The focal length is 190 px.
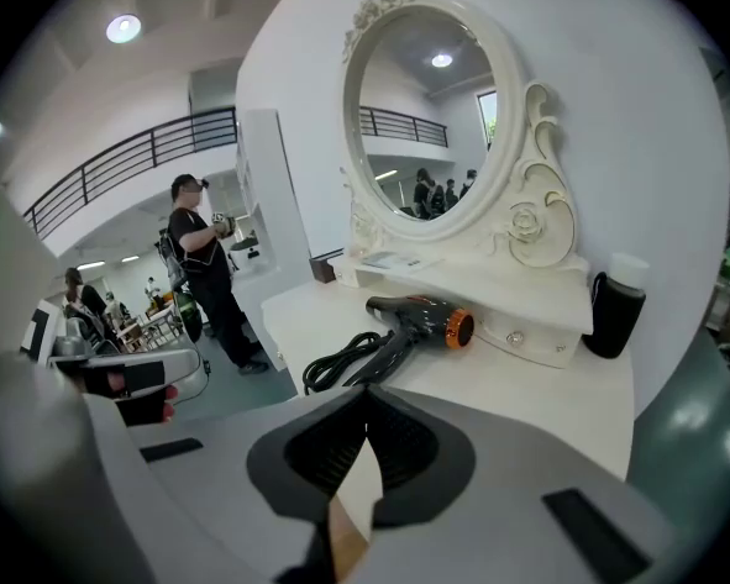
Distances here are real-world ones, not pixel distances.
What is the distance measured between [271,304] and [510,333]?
2.369ft

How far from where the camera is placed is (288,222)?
3.824 feet

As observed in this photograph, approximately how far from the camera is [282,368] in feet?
4.448

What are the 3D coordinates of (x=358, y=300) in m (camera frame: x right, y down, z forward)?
(-0.018, 0.025, 0.533)

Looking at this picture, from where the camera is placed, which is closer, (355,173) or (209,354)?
(355,173)

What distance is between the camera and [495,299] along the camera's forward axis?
23.8 centimetres

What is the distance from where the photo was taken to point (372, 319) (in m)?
0.429

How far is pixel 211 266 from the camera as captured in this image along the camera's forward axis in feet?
3.651

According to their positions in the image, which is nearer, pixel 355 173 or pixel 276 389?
pixel 355 173

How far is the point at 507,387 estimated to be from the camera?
19.5cm

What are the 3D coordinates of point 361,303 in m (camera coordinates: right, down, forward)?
(-0.010, 0.031, 0.516)

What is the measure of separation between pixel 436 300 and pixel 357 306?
0.846 feet

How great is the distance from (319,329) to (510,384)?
397 millimetres

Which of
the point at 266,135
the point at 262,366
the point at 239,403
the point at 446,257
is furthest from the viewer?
the point at 262,366

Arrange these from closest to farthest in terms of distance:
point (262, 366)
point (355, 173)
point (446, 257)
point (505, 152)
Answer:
point (505, 152)
point (446, 257)
point (355, 173)
point (262, 366)

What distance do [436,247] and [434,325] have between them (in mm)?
245

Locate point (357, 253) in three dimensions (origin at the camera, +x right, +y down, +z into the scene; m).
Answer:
(-0.026, -0.135, 0.651)

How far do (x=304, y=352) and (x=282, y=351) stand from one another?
65mm

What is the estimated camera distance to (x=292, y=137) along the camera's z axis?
0.874m

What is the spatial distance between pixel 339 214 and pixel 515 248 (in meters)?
0.695

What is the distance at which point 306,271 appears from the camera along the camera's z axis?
1316mm

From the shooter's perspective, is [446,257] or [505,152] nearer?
[505,152]

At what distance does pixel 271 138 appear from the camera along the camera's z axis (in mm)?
946
